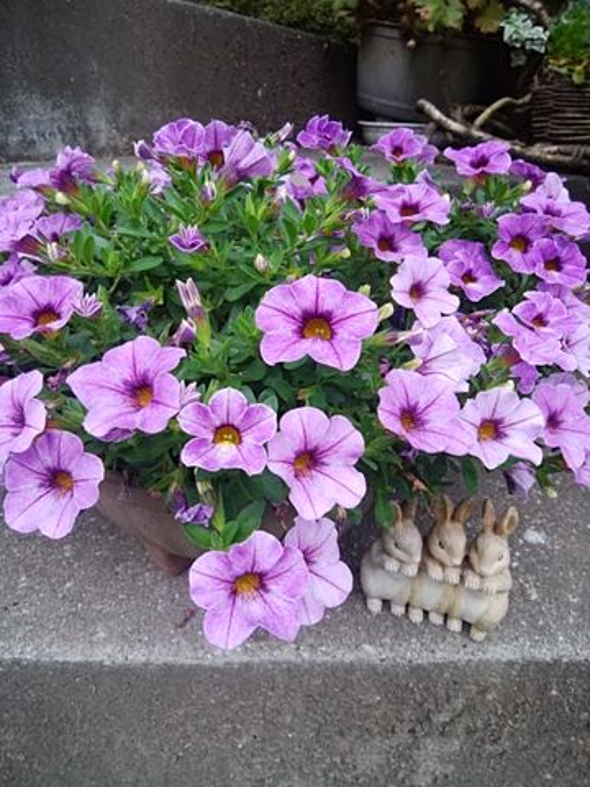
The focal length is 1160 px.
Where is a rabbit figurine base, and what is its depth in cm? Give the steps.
Location: (431, 573)
Opposite edges: (361, 571), (508, 566)
Span in the image = √((508 - 361)² + (571 - 566)²) = 147 px
True span ≈ 7.3 cm
Depth = focal length · true span / span in the image = 1160 · 7.3 / 147 = 57.6 cm
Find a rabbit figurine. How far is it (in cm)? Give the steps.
Location: (392, 561)
Opposite edges: (376, 612), (412, 500)
Span in the image = √((412 - 376)² + (612 - 500)²) = 118 px
True span ≈ 5.8 cm
Depth = focal length · true span / span in the image = 1160 · 5.8 / 118 = 57.0 cm
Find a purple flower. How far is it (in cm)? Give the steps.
Location: (315, 323)
Opposite edges: (256, 322), (376, 323)
Span in the image = √((376 - 256)² + (323 - 322)²) = 120 px
True span ≈ 5.0 cm
Depth = focal length · true span / span in the image = 1160 · 5.0 / 120 = 48.3 cm
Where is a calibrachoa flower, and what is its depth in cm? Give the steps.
Location: (249, 591)
Opposite edges: (204, 609), (305, 568)
Span in the image = √((305 - 204)² + (609 - 568)²) = 109 px
True span ≈ 4.4 cm
Depth = focal length · true span / span in the image = 1160 · 4.4 / 109 = 46.8 cm
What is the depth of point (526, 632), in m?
0.594
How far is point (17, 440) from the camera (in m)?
0.478
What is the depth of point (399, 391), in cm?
49.2
